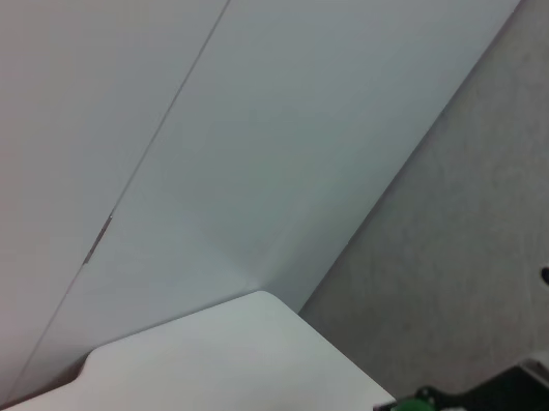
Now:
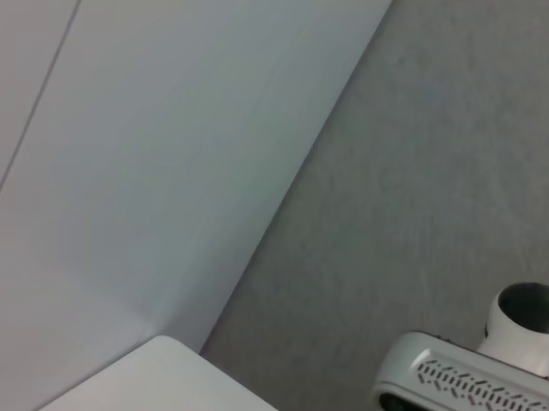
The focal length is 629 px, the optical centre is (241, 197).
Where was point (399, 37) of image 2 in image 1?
[526, 34]
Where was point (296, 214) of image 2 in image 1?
[401, 201]
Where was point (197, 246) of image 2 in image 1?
[307, 209]
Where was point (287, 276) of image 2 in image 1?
[385, 261]
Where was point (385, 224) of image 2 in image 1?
[492, 219]
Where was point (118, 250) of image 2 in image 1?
[245, 190]
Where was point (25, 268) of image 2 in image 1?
[175, 183]
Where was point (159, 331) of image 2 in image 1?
[261, 286]
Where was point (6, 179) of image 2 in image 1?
[179, 95]
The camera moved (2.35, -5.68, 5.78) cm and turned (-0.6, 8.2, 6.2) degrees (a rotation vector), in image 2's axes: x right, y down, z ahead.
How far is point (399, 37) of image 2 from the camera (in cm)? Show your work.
Same point in image 1: (526, 34)
Lens distortion: small
Corrected for the turn = (526, 34) rotated by (0.6, -8.2, -6.2) degrees = (406, 12)
Parallax in y = 12 - 37 = -25 px
Pixels from centre = 12 - 197 = -185 px
Depth = (focal length * move down - pixels from centre * move ahead) / parallax = (629 * (-5.68) - (-185) * 5.78) / (-25) = (-3572.72 - (-1069.3)) / (-25) = -2503.42 / (-25) = 100.1 cm
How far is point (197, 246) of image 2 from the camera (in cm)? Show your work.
Same point in image 1: (307, 209)
Lens distortion: small
Corrected for the turn = (307, 209) rotated by (0.6, -8.2, -6.2) degrees = (217, 200)
Parallax in y = 200 - 246 = -46 px
Pixels from centre = 200 - 197 = 3 px
Depth = (focal length * move down - pixels from centre * move ahead) / parallax = (629 * (-5.68) - 3 * 5.78) / (-46) = (-3572.72 - 17.34) / (-46) = -3590.06 / (-46) = 78.0 cm
